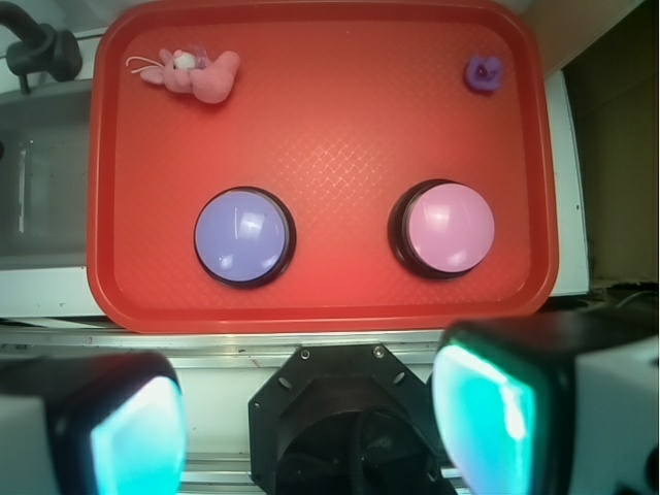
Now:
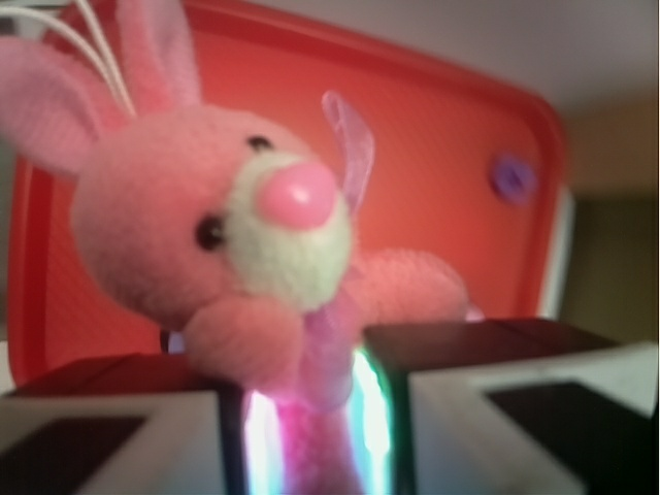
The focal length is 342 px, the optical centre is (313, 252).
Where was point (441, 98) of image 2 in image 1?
[398, 26]
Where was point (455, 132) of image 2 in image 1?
[417, 49]
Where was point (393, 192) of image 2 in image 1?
[371, 105]
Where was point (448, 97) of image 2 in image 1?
[403, 24]
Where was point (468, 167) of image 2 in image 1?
[439, 74]
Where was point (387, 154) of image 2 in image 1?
[359, 77]
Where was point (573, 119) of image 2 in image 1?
[531, 12]
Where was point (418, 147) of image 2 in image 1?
[386, 67]
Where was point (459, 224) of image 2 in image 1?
[442, 122]
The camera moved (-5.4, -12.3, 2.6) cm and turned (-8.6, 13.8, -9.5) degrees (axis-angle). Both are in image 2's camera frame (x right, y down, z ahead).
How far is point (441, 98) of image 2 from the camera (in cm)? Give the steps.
Same point in image 1: (398, 26)
Lens distortion: too large to triangulate
Estimated depth ≈ 25.5 cm
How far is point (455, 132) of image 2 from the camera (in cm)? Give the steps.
Same point in image 1: (417, 49)
Lens distortion: too large to triangulate
Estimated depth ≈ 26.2 cm
